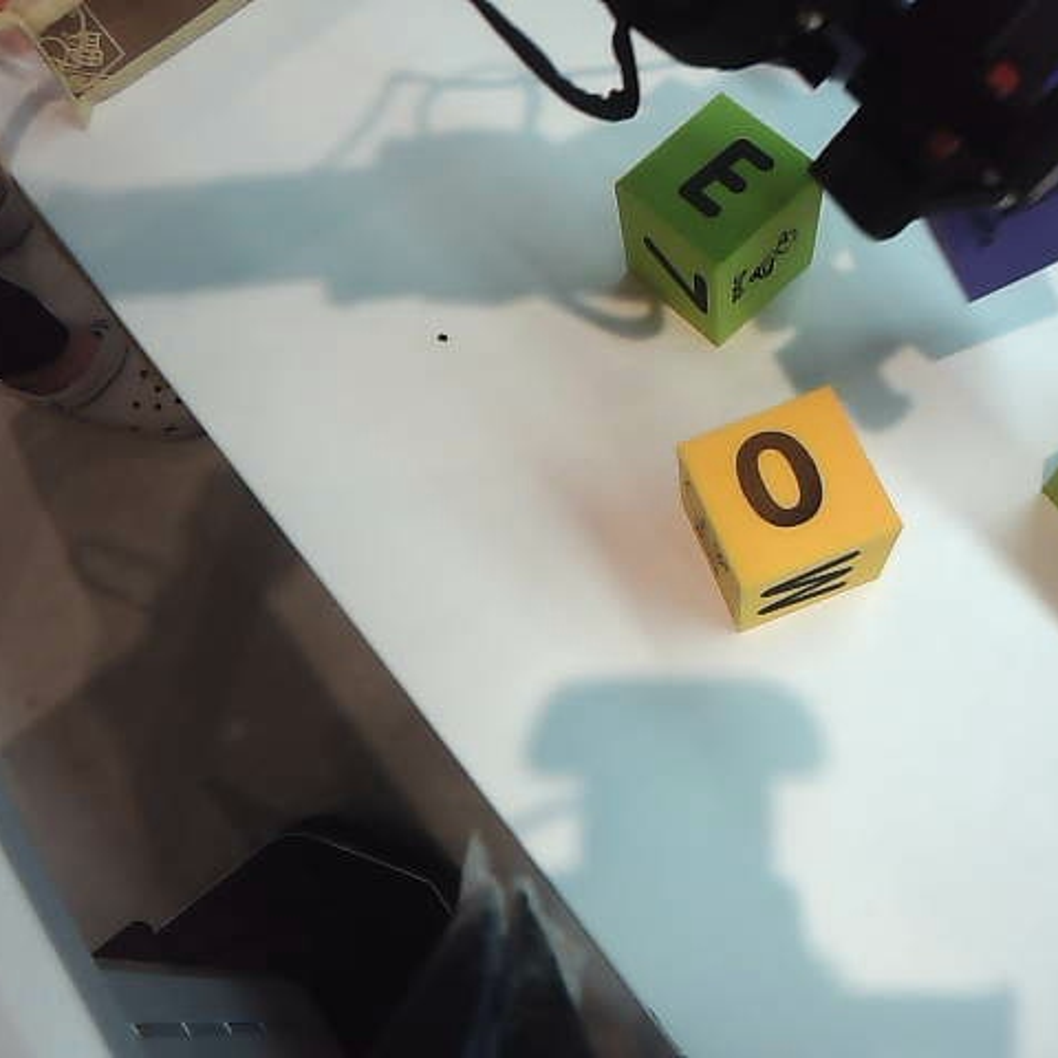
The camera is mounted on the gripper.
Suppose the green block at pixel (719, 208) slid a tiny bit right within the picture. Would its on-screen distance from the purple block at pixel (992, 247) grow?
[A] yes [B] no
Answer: [B] no
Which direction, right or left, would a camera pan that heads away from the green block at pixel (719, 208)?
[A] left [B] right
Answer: [A] left
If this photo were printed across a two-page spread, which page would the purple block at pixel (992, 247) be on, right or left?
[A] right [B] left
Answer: [A] right
